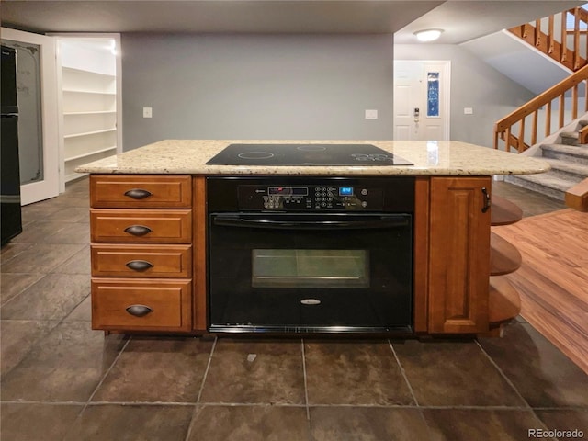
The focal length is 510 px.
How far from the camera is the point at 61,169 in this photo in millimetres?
6176

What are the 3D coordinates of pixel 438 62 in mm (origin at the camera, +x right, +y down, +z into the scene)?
(2379, -2605, 8422)

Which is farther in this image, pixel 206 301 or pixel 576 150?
pixel 576 150

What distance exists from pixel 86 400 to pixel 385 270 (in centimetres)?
121

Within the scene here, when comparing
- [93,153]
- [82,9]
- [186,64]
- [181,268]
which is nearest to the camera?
[181,268]

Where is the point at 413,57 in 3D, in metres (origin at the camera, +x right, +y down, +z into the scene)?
(1.96, -2.67, 8.39)

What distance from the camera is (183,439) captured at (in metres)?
1.54

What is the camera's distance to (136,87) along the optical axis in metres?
5.70

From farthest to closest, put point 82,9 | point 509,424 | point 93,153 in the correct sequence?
point 93,153 → point 82,9 → point 509,424

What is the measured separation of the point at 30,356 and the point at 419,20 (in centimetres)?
513

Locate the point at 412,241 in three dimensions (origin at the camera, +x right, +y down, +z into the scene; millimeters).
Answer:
(479, 84, 2080)

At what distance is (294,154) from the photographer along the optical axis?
240 cm

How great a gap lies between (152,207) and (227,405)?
2.73 ft

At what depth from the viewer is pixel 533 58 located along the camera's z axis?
7453 millimetres

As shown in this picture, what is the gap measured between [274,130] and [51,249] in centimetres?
285

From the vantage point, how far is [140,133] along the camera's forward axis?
580 cm

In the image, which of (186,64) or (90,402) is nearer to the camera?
(90,402)

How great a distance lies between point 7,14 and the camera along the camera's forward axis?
189 inches

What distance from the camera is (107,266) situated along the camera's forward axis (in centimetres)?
210

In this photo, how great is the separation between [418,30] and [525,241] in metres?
3.47

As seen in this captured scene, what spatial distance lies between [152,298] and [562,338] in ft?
5.86

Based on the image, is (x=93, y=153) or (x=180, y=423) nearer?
(x=180, y=423)

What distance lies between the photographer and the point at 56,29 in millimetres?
5594
